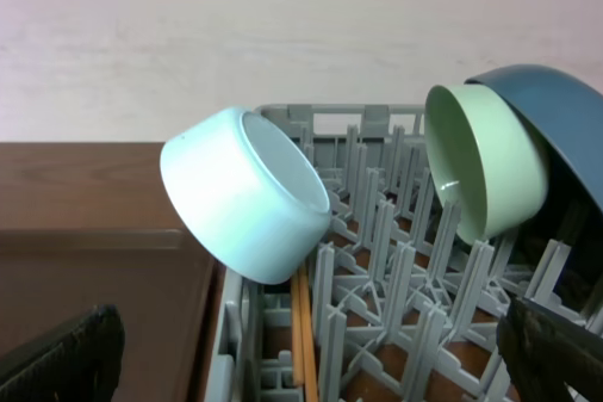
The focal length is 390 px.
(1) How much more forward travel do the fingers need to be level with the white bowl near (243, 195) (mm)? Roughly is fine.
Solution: Approximately 108 mm
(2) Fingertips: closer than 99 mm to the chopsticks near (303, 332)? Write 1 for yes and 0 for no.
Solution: 0
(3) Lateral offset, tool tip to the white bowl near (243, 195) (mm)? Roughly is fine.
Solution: Left 32 mm
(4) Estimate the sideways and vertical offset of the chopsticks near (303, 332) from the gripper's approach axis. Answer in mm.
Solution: Left 2 mm and down 131 mm
